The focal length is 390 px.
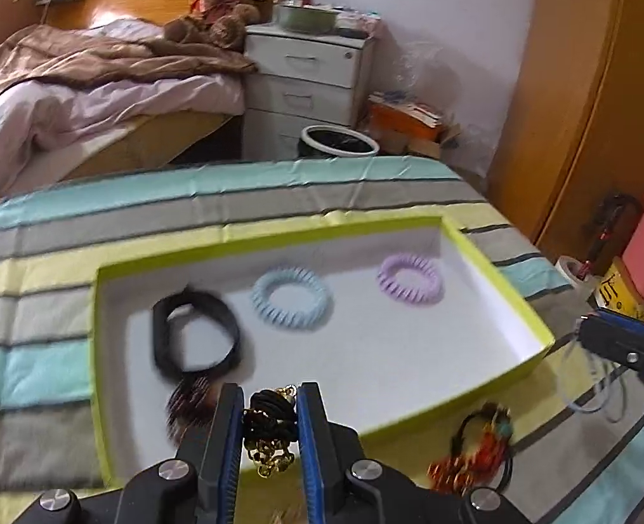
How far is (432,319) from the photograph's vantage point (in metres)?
0.274

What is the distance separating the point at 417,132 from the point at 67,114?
1204 millimetres

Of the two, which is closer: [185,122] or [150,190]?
[150,190]

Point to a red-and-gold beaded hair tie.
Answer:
(474, 446)

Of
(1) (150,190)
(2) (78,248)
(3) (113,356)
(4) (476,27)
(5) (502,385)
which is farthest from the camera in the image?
(4) (476,27)

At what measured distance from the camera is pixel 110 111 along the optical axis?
30.49 inches

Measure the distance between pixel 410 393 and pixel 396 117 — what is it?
1.375 meters

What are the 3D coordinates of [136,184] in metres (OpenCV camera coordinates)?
(-0.185, -0.081, 0.356)

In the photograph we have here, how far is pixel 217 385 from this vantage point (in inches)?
7.98

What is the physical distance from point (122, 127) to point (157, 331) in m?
0.793

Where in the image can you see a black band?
(196, 335)

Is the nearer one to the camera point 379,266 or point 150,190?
point 379,266

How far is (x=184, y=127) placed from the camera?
1028 millimetres

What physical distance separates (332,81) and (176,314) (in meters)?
1.140

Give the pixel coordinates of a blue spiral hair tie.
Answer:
[291,298]

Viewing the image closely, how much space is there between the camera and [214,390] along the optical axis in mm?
188

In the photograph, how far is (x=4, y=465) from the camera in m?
0.131

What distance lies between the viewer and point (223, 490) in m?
0.065

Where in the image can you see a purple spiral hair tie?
(410, 279)

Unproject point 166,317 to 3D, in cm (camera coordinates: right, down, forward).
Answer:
(-9.2, 3.2, 21.7)

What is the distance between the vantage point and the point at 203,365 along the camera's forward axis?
0.213 m
